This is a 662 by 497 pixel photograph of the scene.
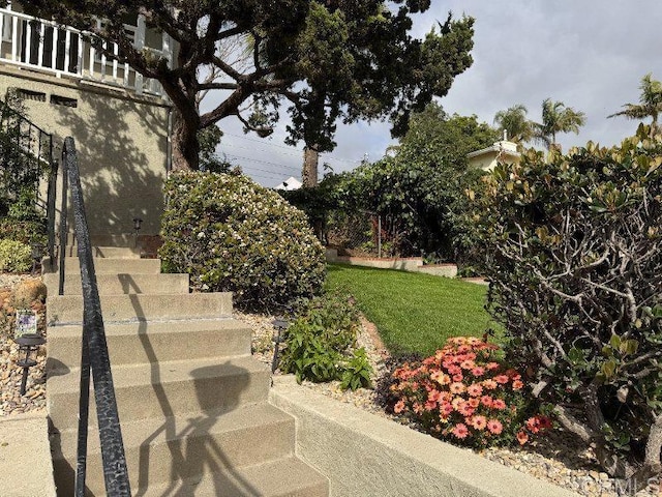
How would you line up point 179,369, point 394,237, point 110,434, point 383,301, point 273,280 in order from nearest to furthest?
point 110,434
point 179,369
point 273,280
point 383,301
point 394,237

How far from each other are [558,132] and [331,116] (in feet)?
98.6

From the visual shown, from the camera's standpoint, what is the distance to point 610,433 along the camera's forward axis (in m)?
2.05

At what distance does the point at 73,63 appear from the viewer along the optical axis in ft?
29.7

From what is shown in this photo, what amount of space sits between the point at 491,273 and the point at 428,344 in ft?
5.81

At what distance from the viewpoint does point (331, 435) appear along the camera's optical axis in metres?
2.62

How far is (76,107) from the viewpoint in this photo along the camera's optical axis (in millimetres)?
7871

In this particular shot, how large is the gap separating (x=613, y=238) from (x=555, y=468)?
1.07 m

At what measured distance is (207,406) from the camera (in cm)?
292

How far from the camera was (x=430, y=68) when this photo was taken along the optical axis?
26.8 ft

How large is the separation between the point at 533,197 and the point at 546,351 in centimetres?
74

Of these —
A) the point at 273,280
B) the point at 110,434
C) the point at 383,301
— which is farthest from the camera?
the point at 383,301

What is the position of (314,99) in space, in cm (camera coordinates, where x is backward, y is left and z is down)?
(-868, 28, -259)

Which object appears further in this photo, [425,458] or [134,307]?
[134,307]

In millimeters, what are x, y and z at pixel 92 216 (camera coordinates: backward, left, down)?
(-7789, 3729, -493)

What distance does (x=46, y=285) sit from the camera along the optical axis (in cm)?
366

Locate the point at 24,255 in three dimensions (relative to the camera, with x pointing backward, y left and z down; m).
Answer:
(-4.81, 2.96, 0.06)

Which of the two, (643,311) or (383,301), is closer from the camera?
(643,311)

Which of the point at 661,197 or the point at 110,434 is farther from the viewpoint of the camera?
the point at 661,197

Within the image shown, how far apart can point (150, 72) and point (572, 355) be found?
21.6 ft

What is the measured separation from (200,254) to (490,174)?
106 inches

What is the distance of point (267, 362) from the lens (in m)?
3.59

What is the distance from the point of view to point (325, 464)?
2684mm
